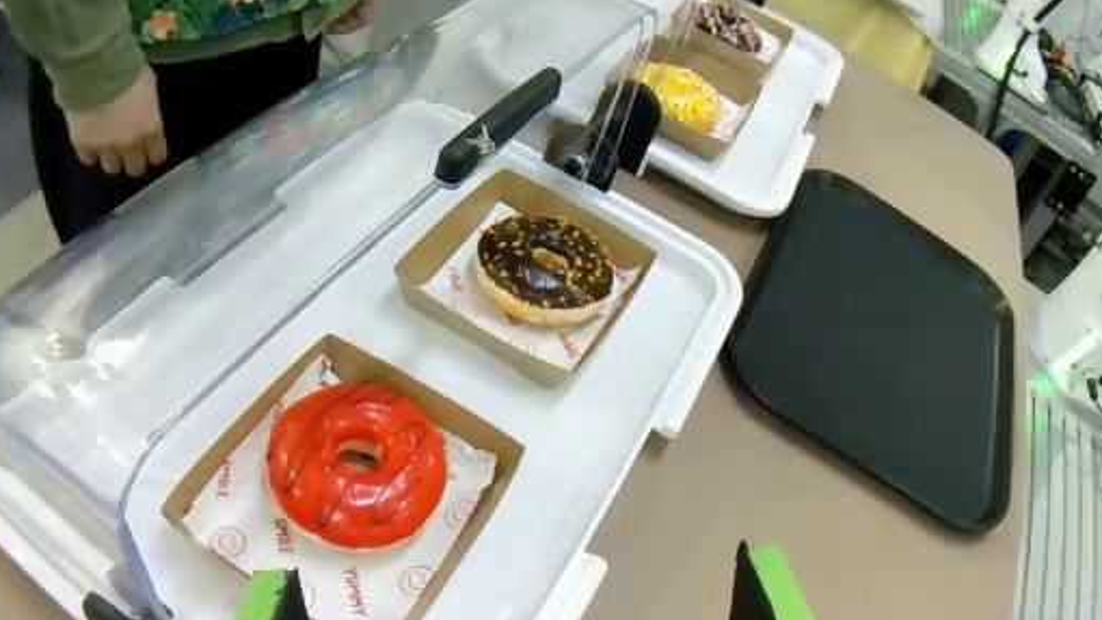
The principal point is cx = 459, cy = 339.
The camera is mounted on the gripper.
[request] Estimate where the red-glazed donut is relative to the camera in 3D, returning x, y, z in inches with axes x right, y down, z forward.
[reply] (-2.0, 3.3, 14.7)
